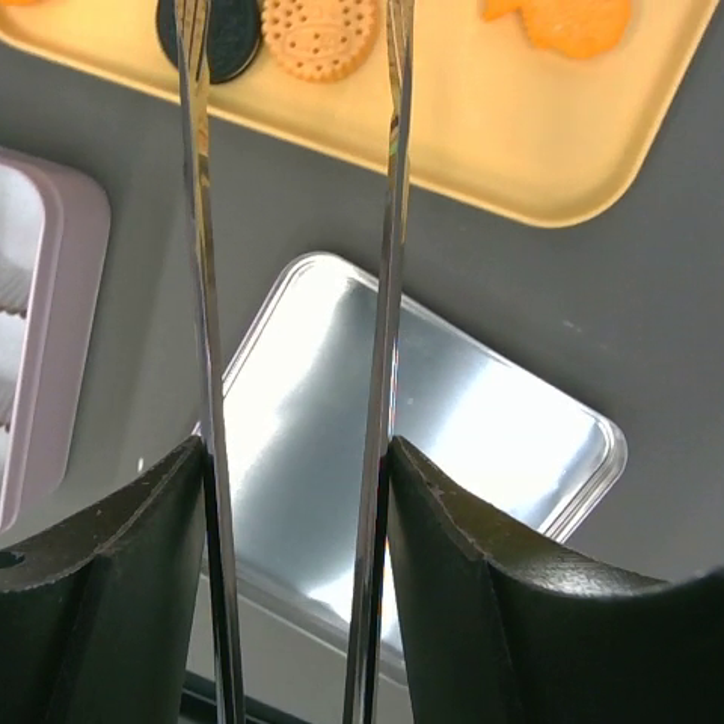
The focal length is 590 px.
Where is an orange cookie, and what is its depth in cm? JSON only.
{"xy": [319, 38], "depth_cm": 24.4}
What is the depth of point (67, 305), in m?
0.27
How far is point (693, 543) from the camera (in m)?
0.29
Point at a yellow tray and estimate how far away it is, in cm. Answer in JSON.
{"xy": [537, 136], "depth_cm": 25.0}
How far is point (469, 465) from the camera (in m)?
0.29
